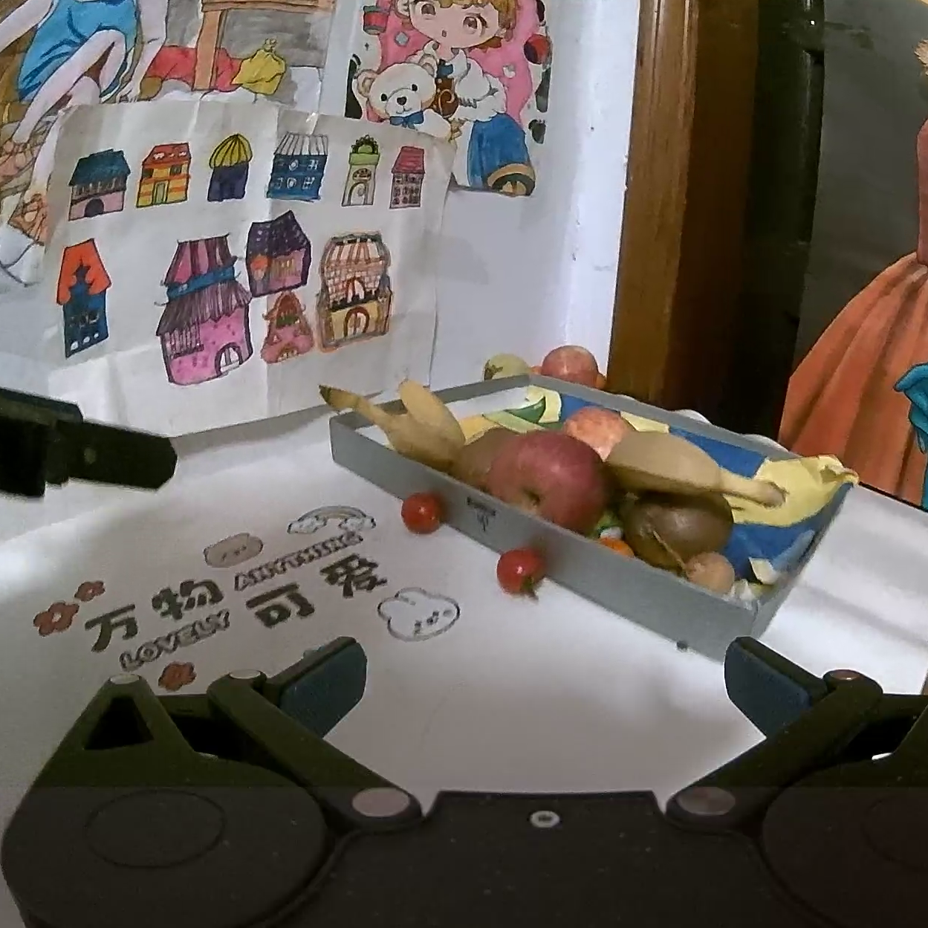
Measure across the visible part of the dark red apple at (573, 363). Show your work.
Physical span ≈ 6.4 cm
Edges: (545, 357), (599, 370)
Span in pixels = √((599 - 545)² + (370 - 357)²) = 56 px
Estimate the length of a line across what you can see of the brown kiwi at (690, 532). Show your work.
Physical span ≈ 6.1 cm
Edges: (623, 531), (729, 533)
Span in pixels = √((729 - 623)² + (533 - 531)²) = 106 px
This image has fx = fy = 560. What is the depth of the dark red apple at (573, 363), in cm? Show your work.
Depth = focal length × physical span / span in pixels = 560 × 6.4 / 56 = 64.0 cm
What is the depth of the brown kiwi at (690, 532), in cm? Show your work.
Depth = focal length × physical span / span in pixels = 560 × 6.1 / 106 = 32.2 cm
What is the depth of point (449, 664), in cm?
24.2
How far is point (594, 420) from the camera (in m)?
0.37
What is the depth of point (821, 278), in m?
0.66
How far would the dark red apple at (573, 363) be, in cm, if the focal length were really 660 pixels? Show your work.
Depth = focal length × physical span / span in pixels = 660 × 6.4 / 56 = 75.4 cm
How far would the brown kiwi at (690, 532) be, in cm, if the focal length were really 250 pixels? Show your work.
Depth = focal length × physical span / span in pixels = 250 × 6.1 / 106 = 14.4 cm
